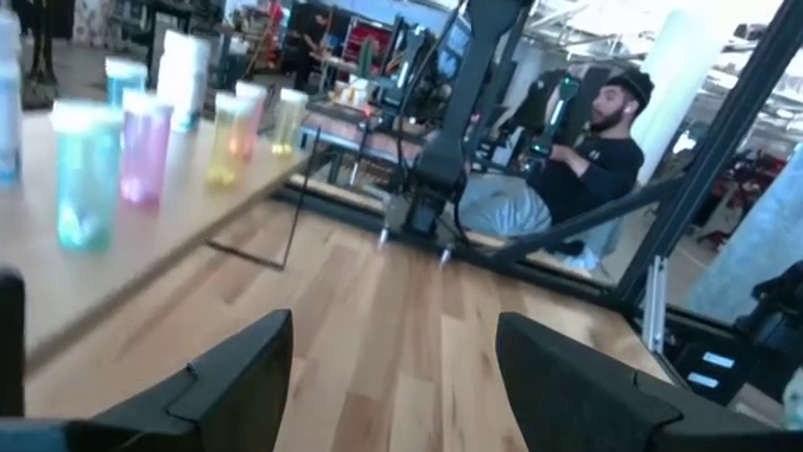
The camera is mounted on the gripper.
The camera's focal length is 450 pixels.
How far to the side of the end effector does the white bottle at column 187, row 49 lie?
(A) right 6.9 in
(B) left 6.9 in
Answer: B
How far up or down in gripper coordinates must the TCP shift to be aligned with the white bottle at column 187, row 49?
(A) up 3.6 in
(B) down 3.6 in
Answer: A
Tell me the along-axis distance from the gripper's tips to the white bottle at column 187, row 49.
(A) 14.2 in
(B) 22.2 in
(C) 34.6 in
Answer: A
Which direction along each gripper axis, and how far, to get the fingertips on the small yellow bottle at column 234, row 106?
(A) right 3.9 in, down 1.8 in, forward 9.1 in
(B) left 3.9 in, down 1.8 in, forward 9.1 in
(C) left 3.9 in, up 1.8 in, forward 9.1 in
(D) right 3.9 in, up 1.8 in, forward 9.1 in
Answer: C
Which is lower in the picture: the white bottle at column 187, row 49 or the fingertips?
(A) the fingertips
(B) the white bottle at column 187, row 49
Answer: A
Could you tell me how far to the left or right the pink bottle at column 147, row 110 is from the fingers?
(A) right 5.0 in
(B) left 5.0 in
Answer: B
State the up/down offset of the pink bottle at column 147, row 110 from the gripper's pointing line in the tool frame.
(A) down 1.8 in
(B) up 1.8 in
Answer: B
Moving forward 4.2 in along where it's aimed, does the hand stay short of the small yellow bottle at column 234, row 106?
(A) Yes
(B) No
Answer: A
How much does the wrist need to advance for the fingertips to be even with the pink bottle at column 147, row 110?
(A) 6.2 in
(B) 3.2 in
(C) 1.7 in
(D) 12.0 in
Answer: A
